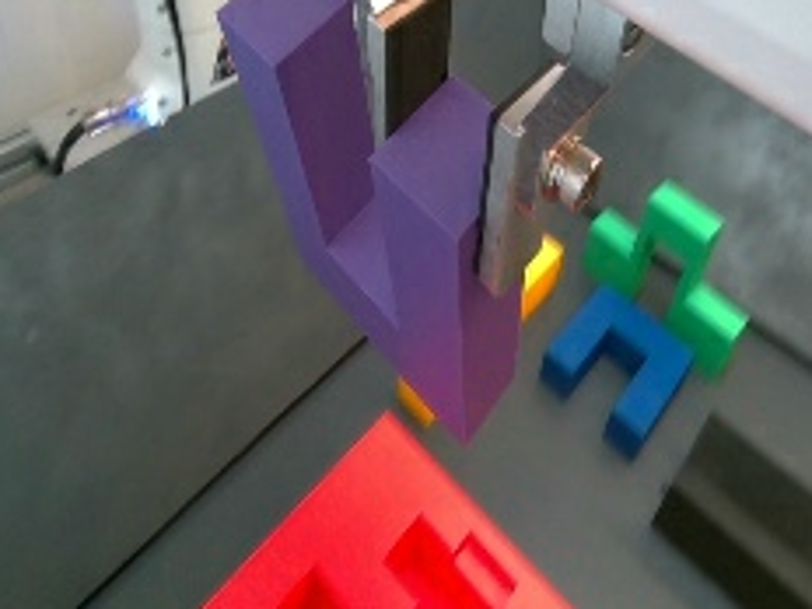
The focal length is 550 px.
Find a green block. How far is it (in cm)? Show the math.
Position in the image: (614, 257)
Endpoints: (589, 237), (645, 265)
Apparent size = sqrt((645 - 589)**2 + (265 - 237)**2) = 63 px
Real size ~ 6.1 cm
Depth = focal length * real size / apparent size = 550 * 6.1 / 63 = 53.3 cm
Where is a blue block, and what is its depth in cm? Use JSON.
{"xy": [614, 327], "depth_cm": 51.7}
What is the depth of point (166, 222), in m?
0.428
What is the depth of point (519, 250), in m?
0.132
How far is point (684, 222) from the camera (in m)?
0.491
